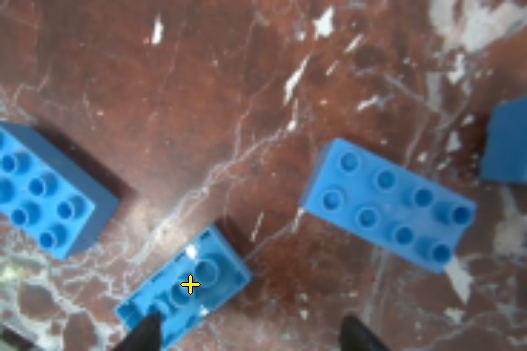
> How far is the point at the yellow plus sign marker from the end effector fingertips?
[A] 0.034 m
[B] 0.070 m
A
